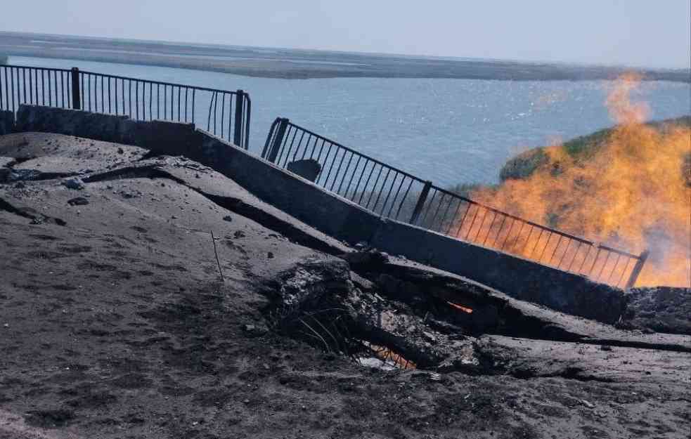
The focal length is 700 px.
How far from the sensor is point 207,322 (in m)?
5.36

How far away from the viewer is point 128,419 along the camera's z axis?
375 centimetres

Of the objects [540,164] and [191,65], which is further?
[191,65]

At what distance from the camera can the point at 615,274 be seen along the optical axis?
16266 mm

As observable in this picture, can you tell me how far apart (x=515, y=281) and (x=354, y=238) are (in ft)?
7.18

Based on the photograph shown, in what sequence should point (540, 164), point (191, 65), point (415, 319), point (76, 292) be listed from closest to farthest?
point (76, 292), point (415, 319), point (540, 164), point (191, 65)

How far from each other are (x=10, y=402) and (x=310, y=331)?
10.7 ft

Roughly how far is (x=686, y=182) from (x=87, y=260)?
23168mm

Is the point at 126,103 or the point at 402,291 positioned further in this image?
the point at 126,103

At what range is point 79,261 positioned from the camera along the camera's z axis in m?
5.74

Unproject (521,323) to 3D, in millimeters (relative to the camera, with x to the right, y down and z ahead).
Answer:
(1923, 1134, 7605)

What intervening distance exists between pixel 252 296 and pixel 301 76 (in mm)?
60686

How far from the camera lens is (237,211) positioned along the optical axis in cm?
887

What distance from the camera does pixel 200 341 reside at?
501 cm

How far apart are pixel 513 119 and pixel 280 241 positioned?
49.0 metres

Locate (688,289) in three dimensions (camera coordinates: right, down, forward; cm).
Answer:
(376, 77, 766)

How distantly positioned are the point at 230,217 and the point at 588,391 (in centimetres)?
452

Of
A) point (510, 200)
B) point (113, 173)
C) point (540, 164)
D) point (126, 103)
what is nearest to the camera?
point (113, 173)

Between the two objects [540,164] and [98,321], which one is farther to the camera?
[540,164]

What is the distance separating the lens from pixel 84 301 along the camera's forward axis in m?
5.09

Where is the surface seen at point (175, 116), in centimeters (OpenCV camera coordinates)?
(-814, -491, 3341)

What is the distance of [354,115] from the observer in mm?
42938

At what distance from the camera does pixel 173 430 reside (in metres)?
3.73
